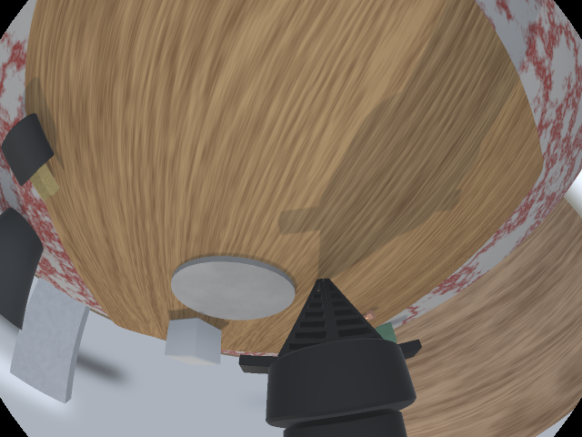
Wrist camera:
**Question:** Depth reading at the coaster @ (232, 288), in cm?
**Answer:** Approximately 13.1 cm

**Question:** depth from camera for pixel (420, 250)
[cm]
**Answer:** Approximately 13.6 cm

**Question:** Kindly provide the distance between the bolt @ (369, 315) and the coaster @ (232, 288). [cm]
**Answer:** Approximately 14.8 cm

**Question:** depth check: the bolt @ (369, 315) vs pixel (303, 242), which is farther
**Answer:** The bolt @ (369, 315)

